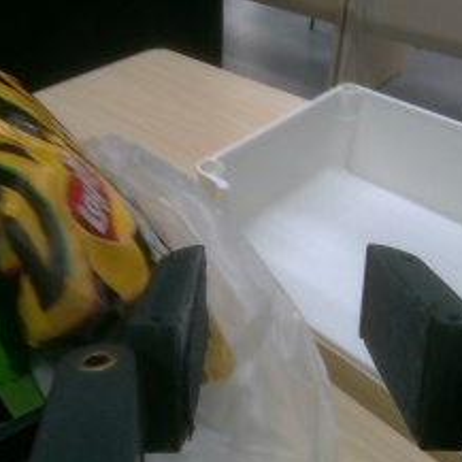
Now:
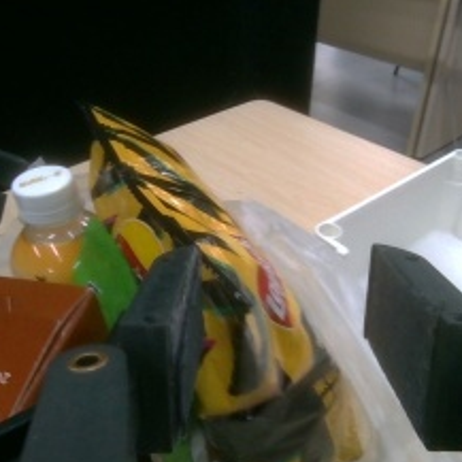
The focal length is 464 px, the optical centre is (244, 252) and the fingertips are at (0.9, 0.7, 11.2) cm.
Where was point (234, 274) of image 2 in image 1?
[24, 179]
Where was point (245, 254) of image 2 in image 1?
[57, 165]
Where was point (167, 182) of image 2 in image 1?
out of view
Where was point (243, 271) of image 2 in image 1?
[41, 178]
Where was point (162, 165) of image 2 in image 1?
out of view
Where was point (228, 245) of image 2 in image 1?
[29, 154]
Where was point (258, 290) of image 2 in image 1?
[65, 199]
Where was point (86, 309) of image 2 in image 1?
out of view
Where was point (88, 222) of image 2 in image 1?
out of view
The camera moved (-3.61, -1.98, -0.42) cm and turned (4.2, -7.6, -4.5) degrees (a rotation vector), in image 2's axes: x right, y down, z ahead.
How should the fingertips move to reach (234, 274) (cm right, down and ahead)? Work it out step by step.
Match in image 1: (24, 179)
Lens distortion: small
With the camera's turn undone = (24, 179) rotated by (-4.2, 7.6, 4.5) degrees = (102, 203)
Shift in x = 102 - 234 = -132 px
Pixels from centre = 102 - 244 = -142 px
Depth = (focal length * move right - pixels from centre * move ahead) / shift = (464 * (-3.61) - (-142) * (-0.42)) / (-132) = (-1675.04 - 59.64) / (-132) = -1734.68 / (-132) = 13.1 cm
Right of the camera = (x - centre x) * depth / focal length = (234 - 244) * 13.1 / 464 = -0.3 cm
Down from the camera = (y - centre y) * depth / focal length = (274 - 252) * 13.1 / 464 = 0.6 cm
From the fingertips = (right, down, depth) - fingertips = (-0.3, 0.6, 13.1) - (0.9, 0.7, 11.2) = (-1.2, -0.1, 1.9) cm
Between the fingers? no
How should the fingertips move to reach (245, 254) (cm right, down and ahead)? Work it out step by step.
Match in image 1: (57, 165)
Lens distortion: small
With the camera's turn undone = (57, 165) rotated by (-4.2, 7.6, 4.5) degrees = (133, 191)
Shift in x = 133 - 245 = -112 px
Pixels from centre = 133 - 244 = -111 px
Depth = (focal length * move right - pixels from centre * move ahead) / shift = (464 * (-3.61) - (-111) * (-0.42)) / (-112) = (-1675.04 - 46.62) / (-112) = -1721.66 / (-112) = 15.4 cm
Right of the camera = (x - centre x) * depth / focal length = (245 - 244) * 15.4 / 464 = 0.0 cm
Down from the camera = (y - centre y) * depth / focal length = (254 - 252) * 15.4 / 464 = 0.1 cm
From the fingertips = (right, down, depth) - fingertips = (0.0, 0.1, 15.4) - (0.9, 0.7, 11.2) = (-0.9, -0.6, 4.2) cm
Between the fingers? no
